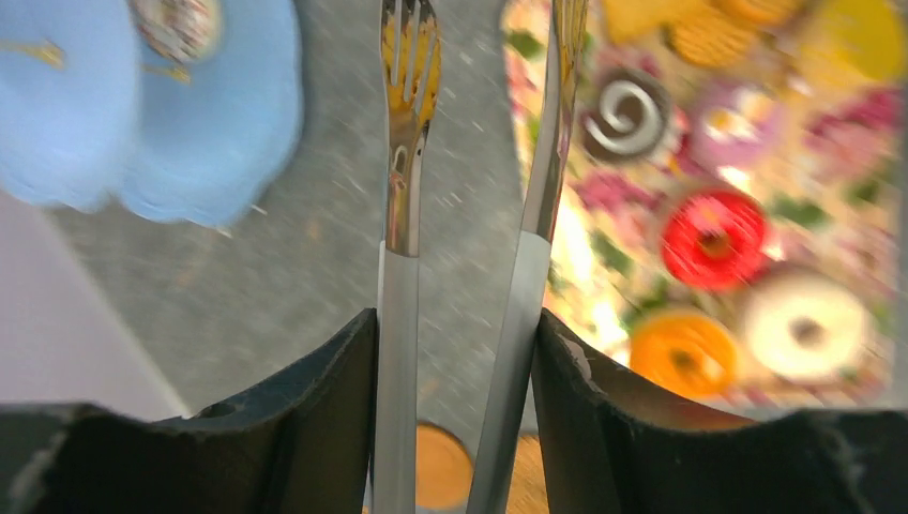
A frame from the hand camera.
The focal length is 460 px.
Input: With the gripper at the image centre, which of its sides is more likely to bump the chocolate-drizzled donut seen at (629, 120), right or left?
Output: right
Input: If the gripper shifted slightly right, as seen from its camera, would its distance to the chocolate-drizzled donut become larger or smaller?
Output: smaller
